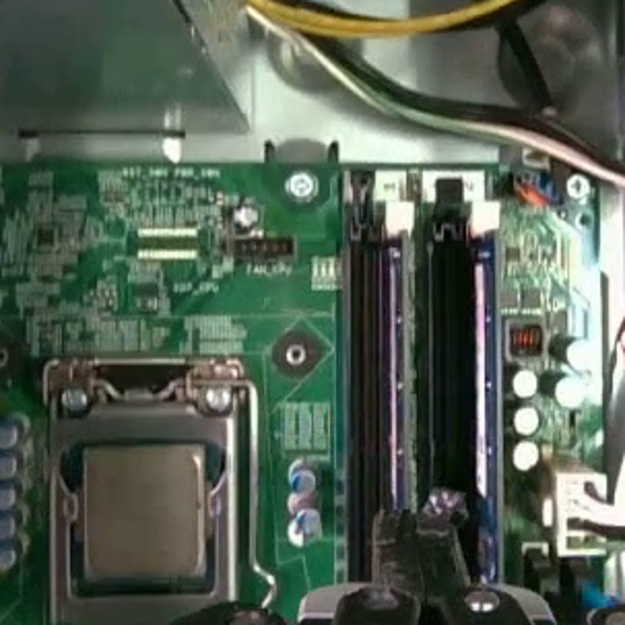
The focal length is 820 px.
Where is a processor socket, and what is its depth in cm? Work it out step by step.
Position in the image: (145, 510)
Endpoints: (145, 444), (145, 584)
Span in pixels = 584 − 444 = 140 px
Physical span ≈ 3.5 cm
Distance from the camera = focal length × physical span / span in pixels = 820 × 3.5 / 140 = 20.5 cm
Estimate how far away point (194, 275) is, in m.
0.211
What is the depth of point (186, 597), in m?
0.202
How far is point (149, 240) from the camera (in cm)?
21.0
